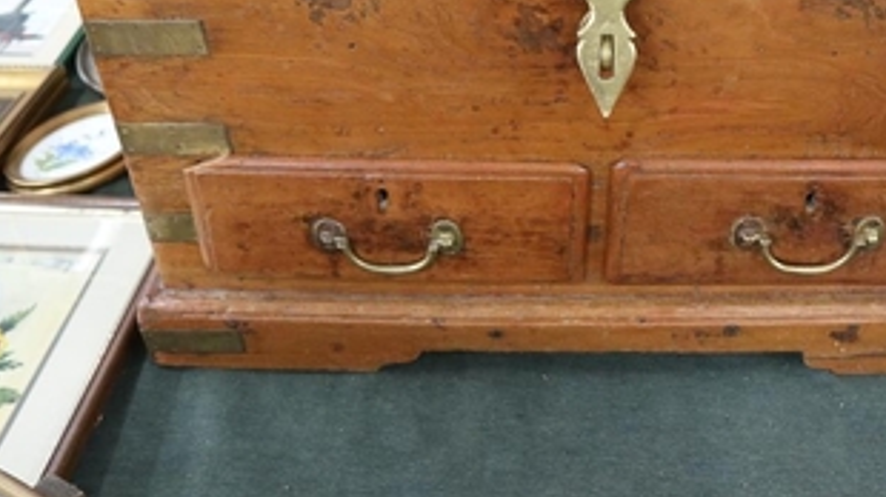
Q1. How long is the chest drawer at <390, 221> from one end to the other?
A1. about 248 millimeters

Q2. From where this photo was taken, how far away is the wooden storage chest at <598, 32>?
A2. about 729 millimeters

